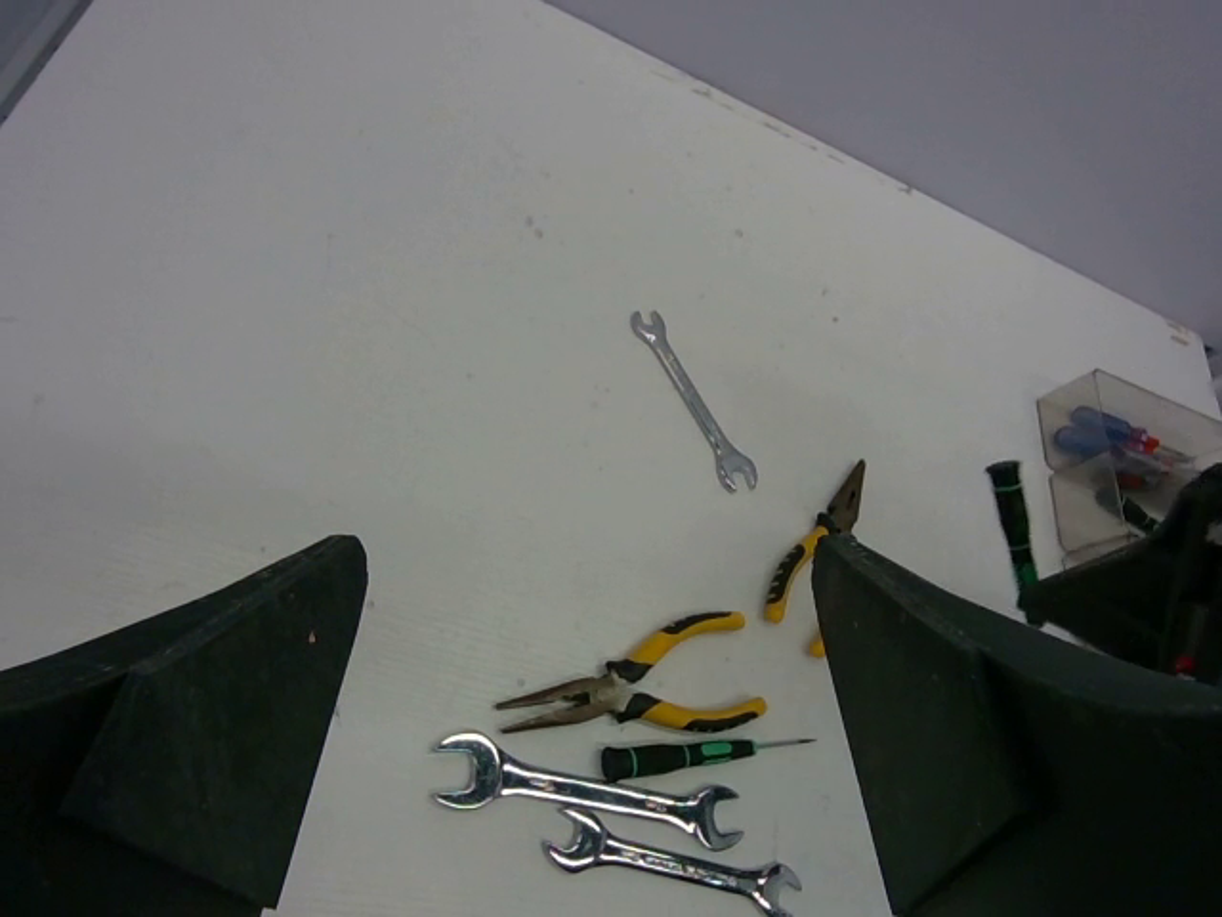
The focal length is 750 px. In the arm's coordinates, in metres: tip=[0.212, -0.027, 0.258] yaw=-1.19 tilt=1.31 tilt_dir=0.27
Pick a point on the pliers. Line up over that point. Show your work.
Pliers: at (600, 696)
Going straight down, the gripper lands at: (405, 694)
Gap right in the image ≈ 0.105 m
Gap up in the image ≈ 0.002 m
Image right, in the arm's axes = (cos(yaw), sin(yaw)) = (cos(-1.19), sin(-1.19)) = (0.372, -0.928)
Image up, in the arm's axes = (-sin(yaw), cos(yaw)) = (0.928, 0.372)
Move = gap right * image right + gap up * image up = 0.105 * (0.372, -0.928) + 0.002 * (0.928, 0.372) = (0.041, -0.097) m
New position = tip + move = (0.212, -0.027) + (0.041, -0.097) = (0.253, -0.124) m
Length of the move = sqrt(0.041^2 + (-0.097)^2) = 0.105 m
Lined up before the move (within 0.02 m)? 0.105 >= 0.02, so no
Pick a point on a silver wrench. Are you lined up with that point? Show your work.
Silver wrench: at (592, 849)
Going straight down, the gripper lands at: (405, 694)
Gap right in the image ≈ 0.105 m
Gap up in the image ≈ -0.075 m
Image right, in the arm's axes = (cos(yaw), sin(yaw)) = (cos(-1.19), sin(-1.19)) = (0.372, -0.928)
Image up, in the arm's axes = (-sin(yaw), cos(yaw)) = (0.928, 0.372)
Move = gap right * image right + gap up * image up = 0.105 * (0.372, -0.928) + (-0.075) * (0.928, 0.372) = (-0.031, -0.125) m
New position = tip + move = (0.212, -0.027) + (-0.031, -0.125) = (0.181, -0.152) m
Length of the move = sqrt((-0.031)^2 + (-0.125)^2) = 0.129 m
Lined up (within 0.02 m)? 0.129 >= 0.02, so no
